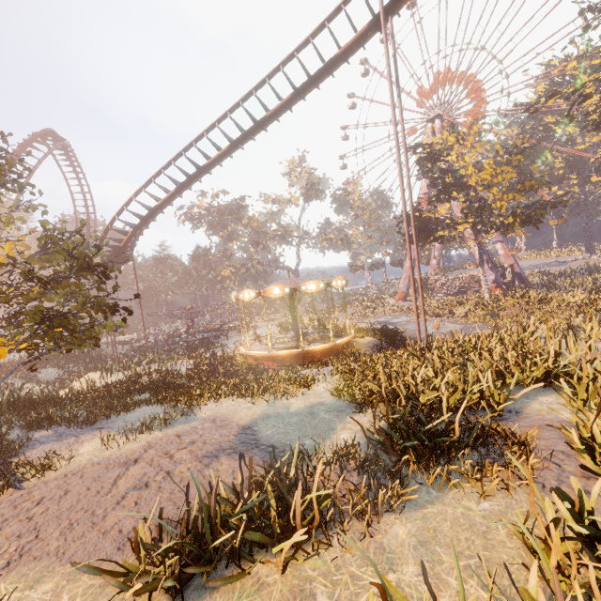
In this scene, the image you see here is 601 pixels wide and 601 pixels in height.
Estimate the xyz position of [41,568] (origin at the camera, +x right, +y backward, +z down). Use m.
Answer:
(-3.90, -4.53, 4.04)

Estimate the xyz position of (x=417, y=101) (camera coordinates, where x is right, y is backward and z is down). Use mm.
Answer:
(18456, -47438, -31353)

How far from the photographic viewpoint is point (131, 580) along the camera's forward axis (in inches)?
152

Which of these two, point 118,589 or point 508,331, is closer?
point 118,589

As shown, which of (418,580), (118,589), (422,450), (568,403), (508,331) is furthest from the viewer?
(508,331)

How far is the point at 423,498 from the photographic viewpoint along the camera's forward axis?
16.2 feet

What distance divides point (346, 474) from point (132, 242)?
2317 centimetres

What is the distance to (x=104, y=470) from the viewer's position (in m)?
7.13

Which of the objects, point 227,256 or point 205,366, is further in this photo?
point 227,256

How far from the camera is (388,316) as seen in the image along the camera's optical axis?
126 feet

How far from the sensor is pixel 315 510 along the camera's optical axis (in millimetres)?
4293

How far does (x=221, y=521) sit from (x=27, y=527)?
13.1ft

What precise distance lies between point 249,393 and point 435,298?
135 feet

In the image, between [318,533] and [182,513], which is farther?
[182,513]

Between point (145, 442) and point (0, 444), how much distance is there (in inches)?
117

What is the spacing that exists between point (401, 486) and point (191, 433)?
5.85m

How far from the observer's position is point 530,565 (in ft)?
12.0

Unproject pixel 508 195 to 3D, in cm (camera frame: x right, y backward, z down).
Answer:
(1766, -2552, -889)

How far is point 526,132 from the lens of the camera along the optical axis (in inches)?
2511

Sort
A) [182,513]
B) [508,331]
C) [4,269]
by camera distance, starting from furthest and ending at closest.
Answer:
[4,269], [508,331], [182,513]

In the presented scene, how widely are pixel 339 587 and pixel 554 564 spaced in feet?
7.72

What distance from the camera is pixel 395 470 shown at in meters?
5.48

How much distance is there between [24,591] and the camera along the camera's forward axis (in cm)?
379
